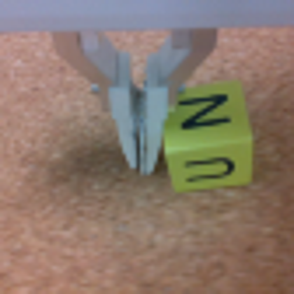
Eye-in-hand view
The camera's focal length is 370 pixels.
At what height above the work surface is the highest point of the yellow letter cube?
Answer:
roughly 0.038 metres
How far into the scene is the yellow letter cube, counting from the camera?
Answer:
roughly 0.147 metres
